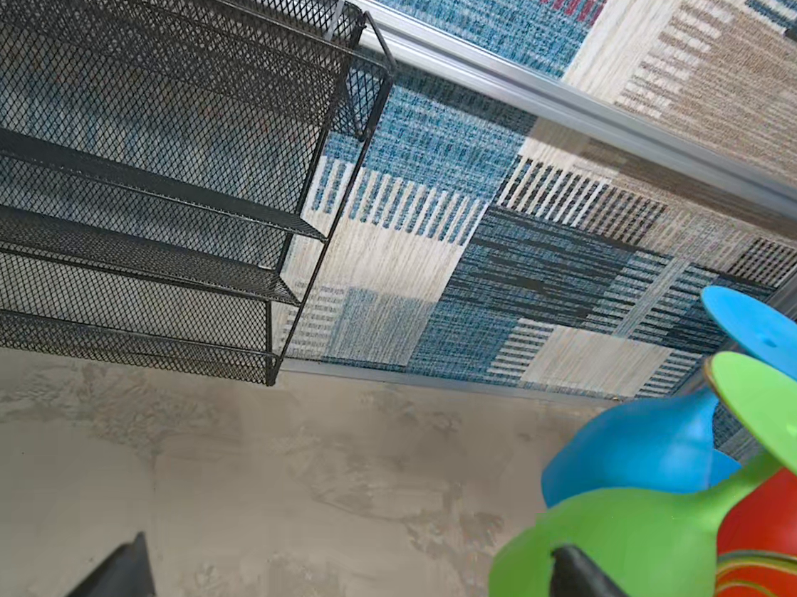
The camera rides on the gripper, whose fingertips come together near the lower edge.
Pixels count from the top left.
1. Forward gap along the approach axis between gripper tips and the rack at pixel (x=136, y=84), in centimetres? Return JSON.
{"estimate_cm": 40.1}
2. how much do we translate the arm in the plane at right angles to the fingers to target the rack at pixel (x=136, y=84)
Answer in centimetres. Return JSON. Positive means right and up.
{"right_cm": -18.2, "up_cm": 5.7}
